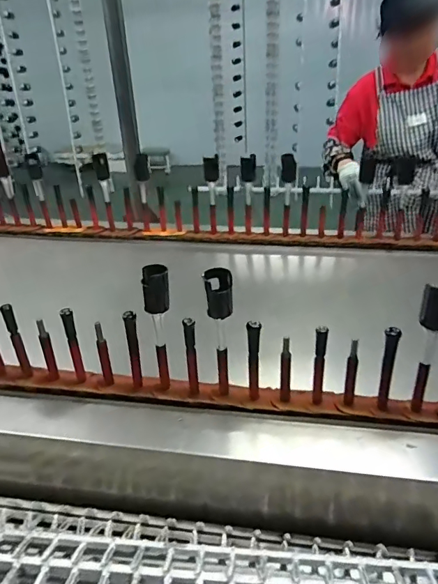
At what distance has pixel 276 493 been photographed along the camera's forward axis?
0.795 m

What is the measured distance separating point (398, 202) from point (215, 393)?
32.00 inches

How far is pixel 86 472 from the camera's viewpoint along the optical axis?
0.852 meters

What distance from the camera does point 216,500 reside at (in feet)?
2.669

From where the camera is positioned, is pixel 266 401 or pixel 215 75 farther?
pixel 215 75

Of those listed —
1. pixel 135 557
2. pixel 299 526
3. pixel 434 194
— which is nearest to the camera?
pixel 135 557

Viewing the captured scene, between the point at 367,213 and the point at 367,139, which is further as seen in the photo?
the point at 367,139

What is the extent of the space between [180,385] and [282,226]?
664mm

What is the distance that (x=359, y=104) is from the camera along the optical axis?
1.667 m

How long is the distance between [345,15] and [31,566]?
252.3 centimetres

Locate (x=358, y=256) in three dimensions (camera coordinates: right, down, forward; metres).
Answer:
(0.398, -0.103, 1.309)

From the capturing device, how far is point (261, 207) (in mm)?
1299

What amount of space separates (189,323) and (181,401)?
0.148 metres

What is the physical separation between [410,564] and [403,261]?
814mm

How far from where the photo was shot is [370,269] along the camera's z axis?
1.310 m

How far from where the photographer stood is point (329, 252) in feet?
4.328

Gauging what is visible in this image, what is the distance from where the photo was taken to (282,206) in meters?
1.273

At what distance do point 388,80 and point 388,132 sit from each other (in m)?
0.171

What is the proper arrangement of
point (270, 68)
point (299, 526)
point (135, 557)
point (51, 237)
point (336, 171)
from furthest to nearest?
point (270, 68) → point (336, 171) → point (51, 237) → point (299, 526) → point (135, 557)

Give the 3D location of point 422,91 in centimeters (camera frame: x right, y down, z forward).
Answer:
(69.4, -68.5, 156.5)

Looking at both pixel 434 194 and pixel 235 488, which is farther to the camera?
pixel 434 194

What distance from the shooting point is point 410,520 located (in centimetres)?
75.5

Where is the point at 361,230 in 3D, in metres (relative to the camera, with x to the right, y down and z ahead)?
(0.400, -0.173, 1.286)
